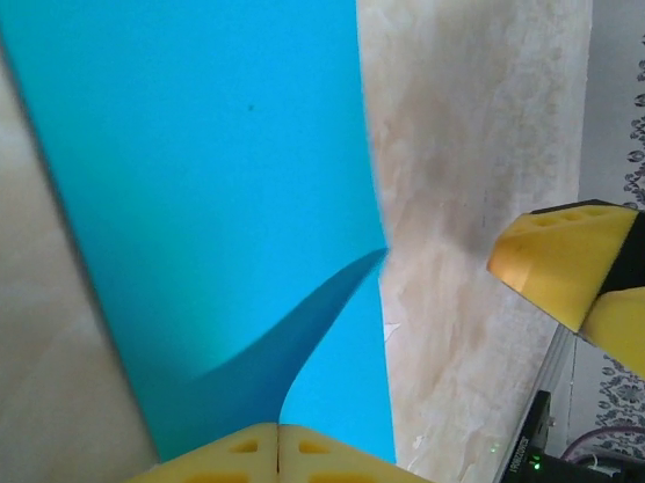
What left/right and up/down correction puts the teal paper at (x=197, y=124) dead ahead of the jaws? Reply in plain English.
Needs 16 mm left and 60 mm up to point at the teal paper.

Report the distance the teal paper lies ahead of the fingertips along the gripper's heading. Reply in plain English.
Roughly 27 mm ahead of the tips.

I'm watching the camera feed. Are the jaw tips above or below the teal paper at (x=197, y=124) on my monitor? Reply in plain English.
The jaw tips appear below the teal paper at (x=197, y=124) in the 2D image.

